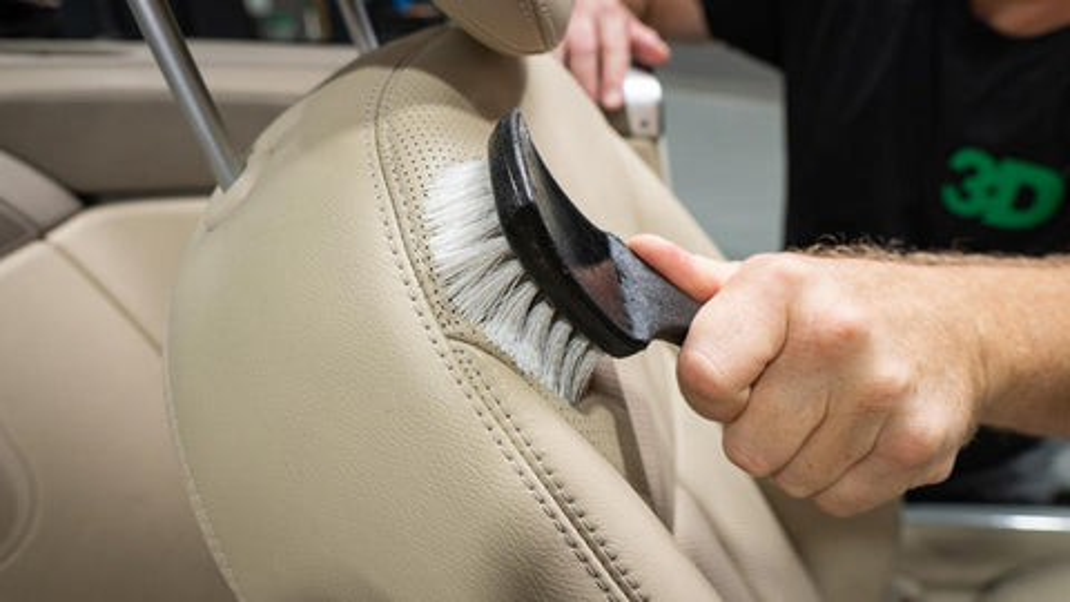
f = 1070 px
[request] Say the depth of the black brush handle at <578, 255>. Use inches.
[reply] Roughly 15.6 inches
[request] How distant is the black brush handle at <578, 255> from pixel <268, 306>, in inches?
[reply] Roughly 4.7 inches
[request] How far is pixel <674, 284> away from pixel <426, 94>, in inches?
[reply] Roughly 5.2 inches
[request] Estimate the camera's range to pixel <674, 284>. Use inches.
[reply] Roughly 17.3 inches
